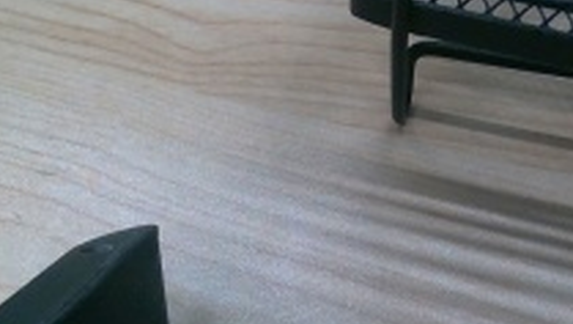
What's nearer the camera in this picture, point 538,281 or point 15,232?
Point 538,281
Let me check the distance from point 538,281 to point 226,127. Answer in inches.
About 2.6 in
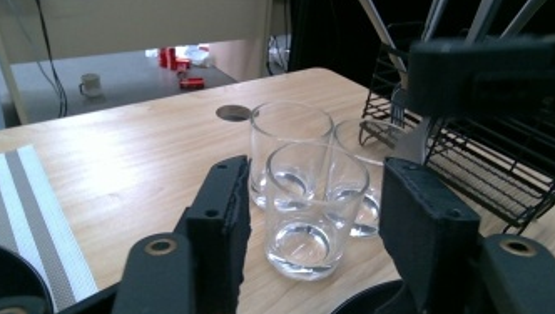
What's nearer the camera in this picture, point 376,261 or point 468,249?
Point 468,249
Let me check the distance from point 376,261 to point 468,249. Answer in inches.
About 9.7 in
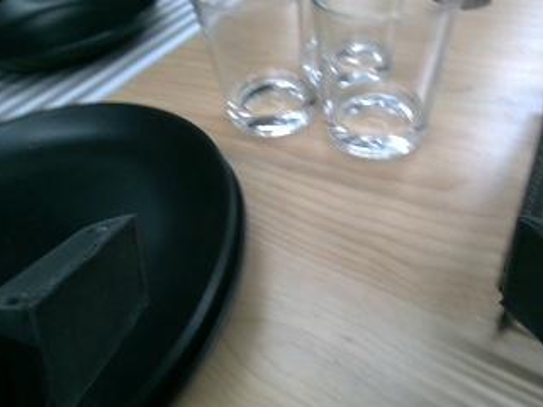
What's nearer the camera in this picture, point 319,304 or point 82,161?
Point 319,304
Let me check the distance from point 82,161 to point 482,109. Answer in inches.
About 10.1 in
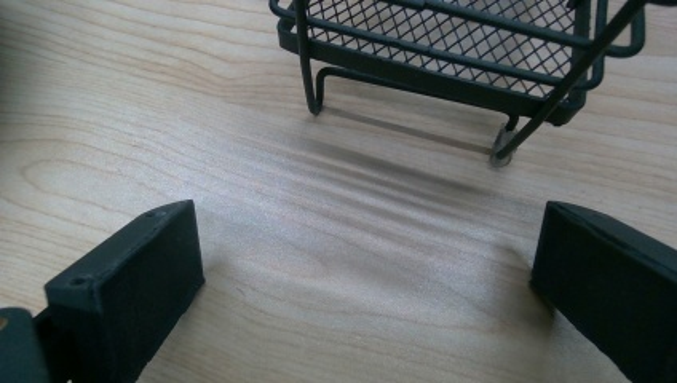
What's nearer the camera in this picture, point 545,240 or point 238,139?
Point 545,240
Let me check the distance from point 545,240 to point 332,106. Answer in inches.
About 3.1 in
